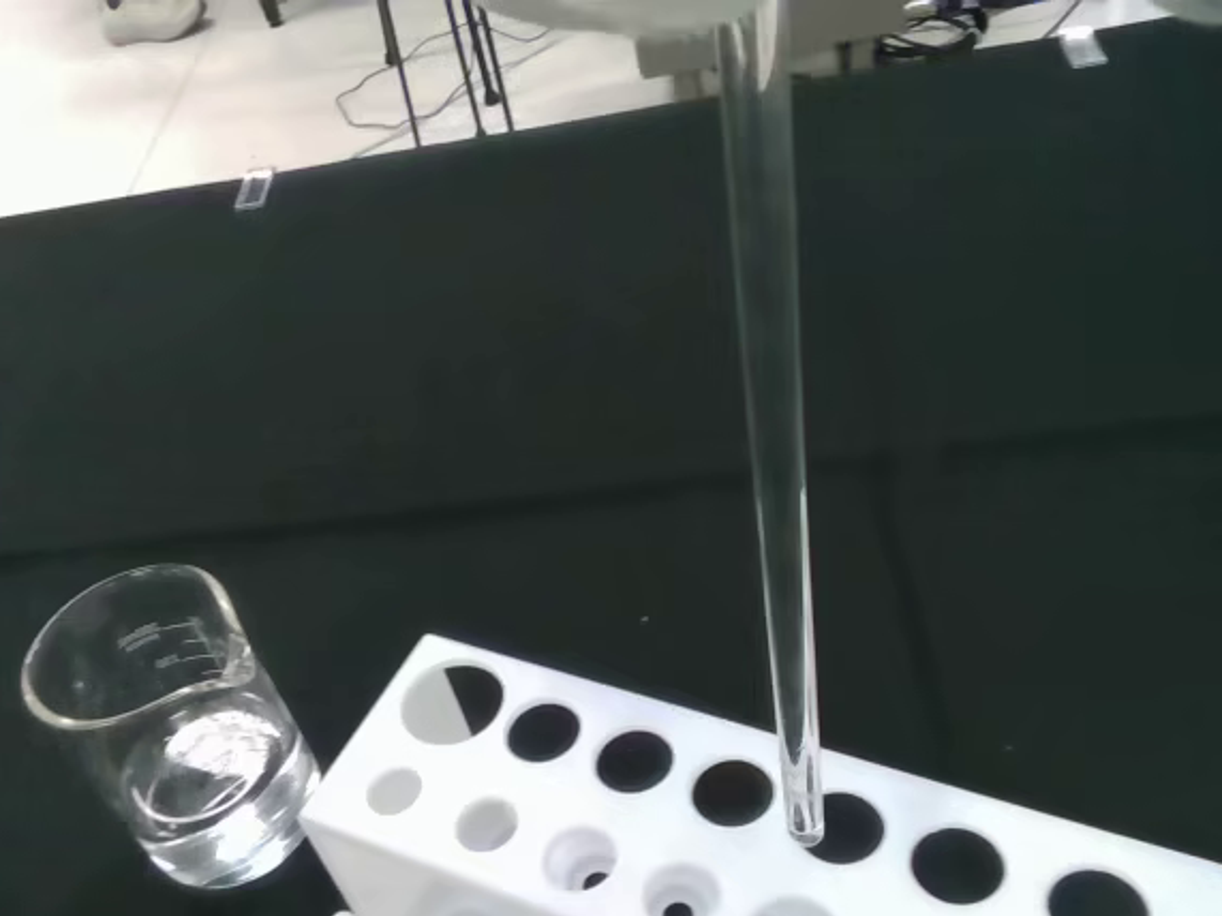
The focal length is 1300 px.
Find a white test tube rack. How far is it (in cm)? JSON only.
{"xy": [563, 850], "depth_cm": 34.5}
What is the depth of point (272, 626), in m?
0.55
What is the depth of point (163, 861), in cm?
45.4
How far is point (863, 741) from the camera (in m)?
0.45
